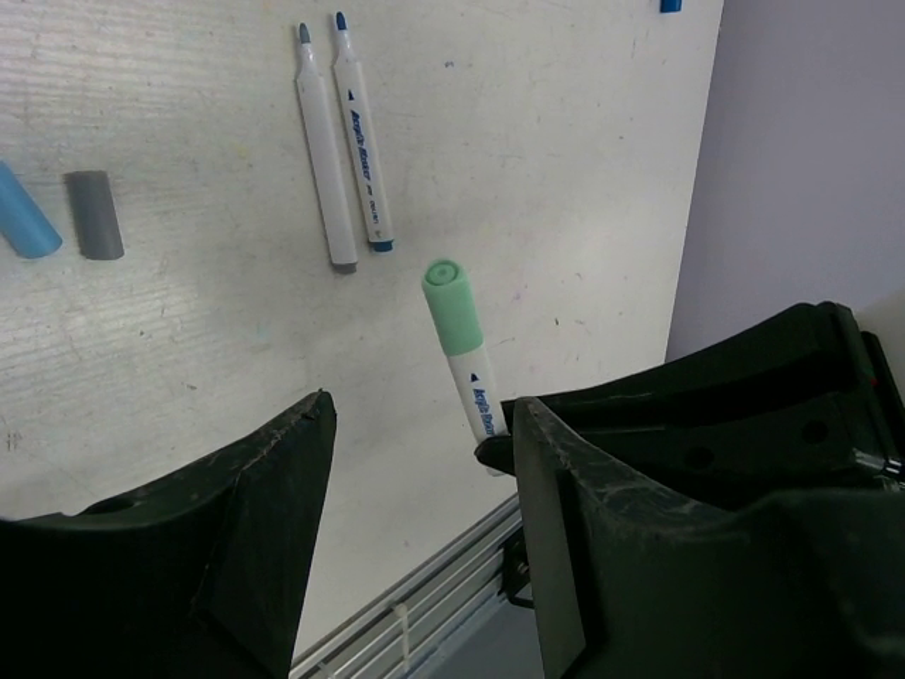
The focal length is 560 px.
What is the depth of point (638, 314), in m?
0.60
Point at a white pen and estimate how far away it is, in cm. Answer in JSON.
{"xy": [347, 67], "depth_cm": 25.0}
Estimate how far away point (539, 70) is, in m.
0.37
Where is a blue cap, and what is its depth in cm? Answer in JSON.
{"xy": [26, 227], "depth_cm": 17.8}
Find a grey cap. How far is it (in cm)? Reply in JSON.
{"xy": [89, 187], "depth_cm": 19.0}
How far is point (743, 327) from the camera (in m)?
0.68
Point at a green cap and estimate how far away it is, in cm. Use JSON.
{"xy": [444, 283], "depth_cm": 14.6}
